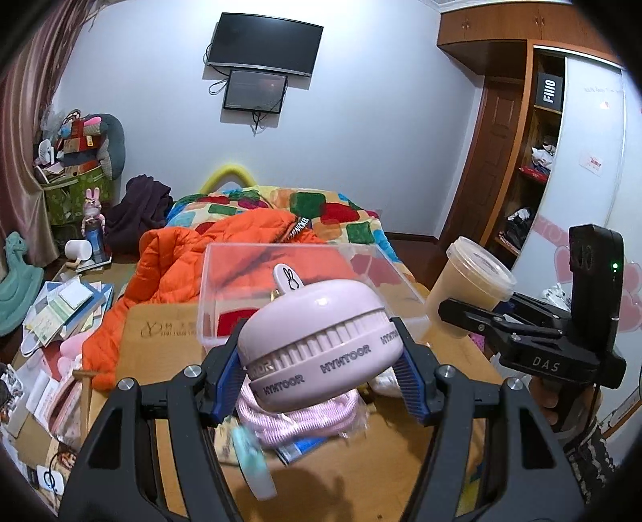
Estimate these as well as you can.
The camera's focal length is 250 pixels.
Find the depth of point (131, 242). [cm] 72.7
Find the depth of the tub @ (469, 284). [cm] 15.2
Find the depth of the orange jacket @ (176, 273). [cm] 37.0
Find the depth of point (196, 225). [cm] 74.2
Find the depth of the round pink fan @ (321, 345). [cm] 7.6
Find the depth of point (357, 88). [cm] 155.3
